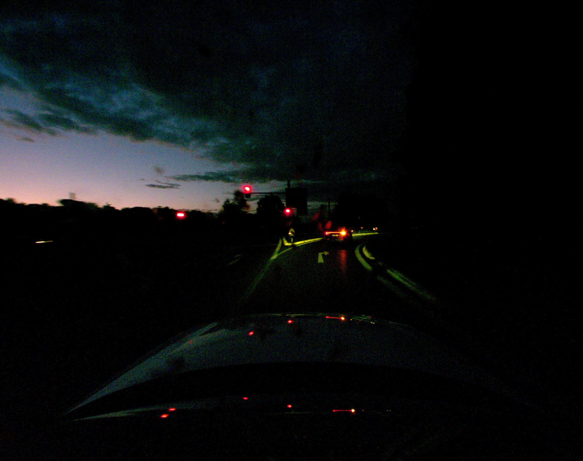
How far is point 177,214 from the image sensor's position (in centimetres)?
5846

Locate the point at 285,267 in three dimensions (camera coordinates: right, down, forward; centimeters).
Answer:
(-39, 151, 859)

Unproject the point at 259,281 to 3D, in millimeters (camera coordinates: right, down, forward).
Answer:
(-1078, 1546, 6524)

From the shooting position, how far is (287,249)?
15979 millimetres

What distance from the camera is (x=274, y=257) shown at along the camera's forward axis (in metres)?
11.8

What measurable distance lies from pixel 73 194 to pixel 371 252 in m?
38.8

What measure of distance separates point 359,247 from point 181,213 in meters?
56.9

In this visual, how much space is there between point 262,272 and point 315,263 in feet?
8.82

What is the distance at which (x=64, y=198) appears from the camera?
27.9m

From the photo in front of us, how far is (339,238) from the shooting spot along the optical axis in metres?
17.1

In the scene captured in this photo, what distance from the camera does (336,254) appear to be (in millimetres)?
12857

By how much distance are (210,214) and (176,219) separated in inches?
330

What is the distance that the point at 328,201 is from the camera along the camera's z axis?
1821 inches

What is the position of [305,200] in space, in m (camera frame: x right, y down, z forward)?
(1.18, -3.40, 26.02)

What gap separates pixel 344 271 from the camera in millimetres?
7858

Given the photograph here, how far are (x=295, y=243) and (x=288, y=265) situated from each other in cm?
1091

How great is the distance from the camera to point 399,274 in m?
6.66
